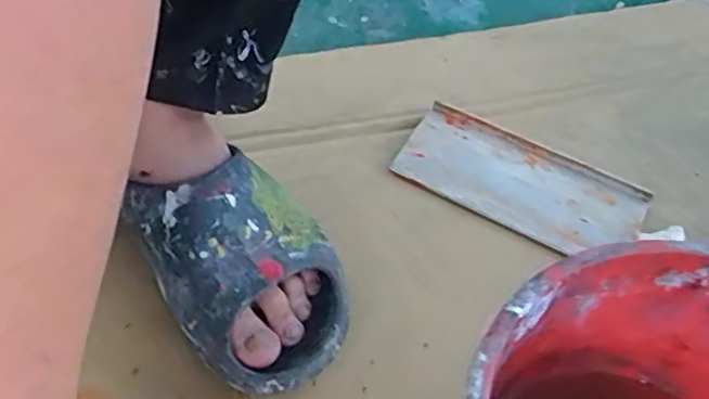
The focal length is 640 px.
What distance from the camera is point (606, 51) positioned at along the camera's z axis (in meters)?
0.702

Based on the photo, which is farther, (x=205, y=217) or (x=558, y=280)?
(x=205, y=217)

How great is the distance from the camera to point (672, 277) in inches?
11.25

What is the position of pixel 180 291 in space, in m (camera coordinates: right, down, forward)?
(-0.109, 0.058, 0.400)

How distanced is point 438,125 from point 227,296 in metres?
0.273

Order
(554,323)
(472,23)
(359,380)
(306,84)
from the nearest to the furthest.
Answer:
(554,323), (359,380), (306,84), (472,23)

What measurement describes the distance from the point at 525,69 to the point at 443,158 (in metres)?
0.190

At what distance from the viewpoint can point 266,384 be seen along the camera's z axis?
0.384 metres

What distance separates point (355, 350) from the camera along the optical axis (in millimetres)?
437

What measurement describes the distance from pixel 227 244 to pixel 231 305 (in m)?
0.039

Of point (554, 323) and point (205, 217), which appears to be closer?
point (554, 323)

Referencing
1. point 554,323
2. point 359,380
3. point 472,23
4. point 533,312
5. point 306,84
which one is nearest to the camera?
point 533,312

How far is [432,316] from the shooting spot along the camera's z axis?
46.5 cm

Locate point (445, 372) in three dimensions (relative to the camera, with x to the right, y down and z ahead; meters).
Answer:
(0.062, 0.118, 0.433)

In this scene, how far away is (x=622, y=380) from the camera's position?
1.130 ft

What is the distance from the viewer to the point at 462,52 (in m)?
0.685

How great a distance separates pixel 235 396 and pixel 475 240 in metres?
0.224

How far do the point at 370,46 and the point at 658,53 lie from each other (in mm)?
315

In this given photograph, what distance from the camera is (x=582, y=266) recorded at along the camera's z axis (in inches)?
10.51

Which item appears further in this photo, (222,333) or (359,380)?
(359,380)

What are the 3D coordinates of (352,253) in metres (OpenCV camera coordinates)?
(-0.001, 0.041, 0.491)

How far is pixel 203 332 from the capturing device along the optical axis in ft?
1.291

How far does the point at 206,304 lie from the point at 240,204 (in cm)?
6.8
